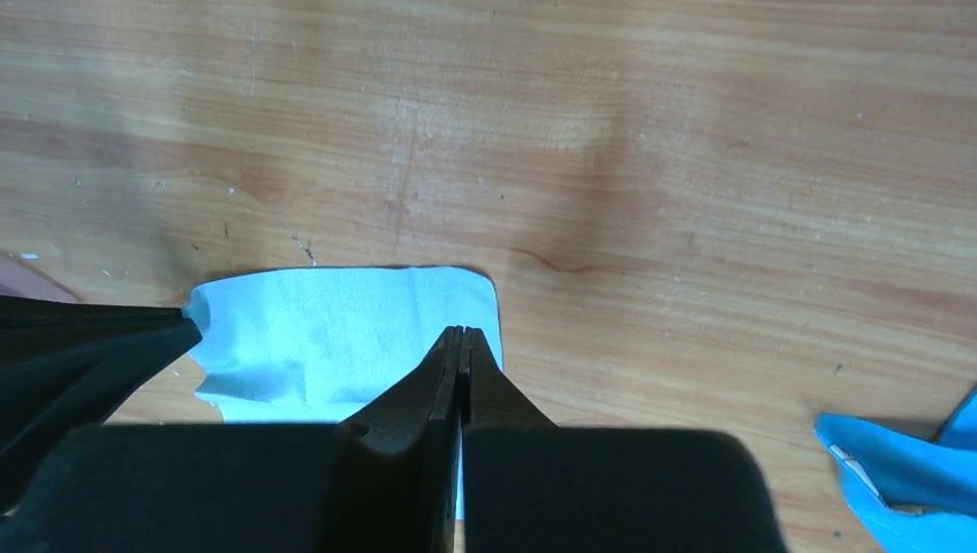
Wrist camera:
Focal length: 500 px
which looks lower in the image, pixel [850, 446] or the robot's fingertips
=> pixel [850, 446]
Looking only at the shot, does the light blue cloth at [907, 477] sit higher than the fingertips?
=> no
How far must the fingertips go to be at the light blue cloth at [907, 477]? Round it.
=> about 16 cm
